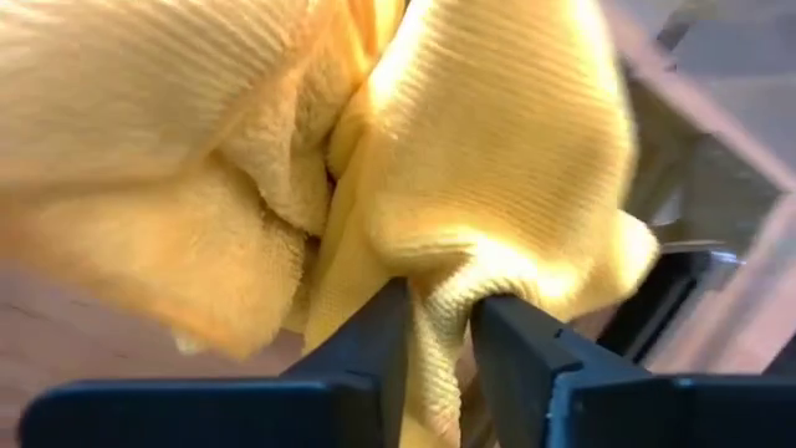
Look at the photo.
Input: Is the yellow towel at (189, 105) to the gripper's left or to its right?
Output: Left
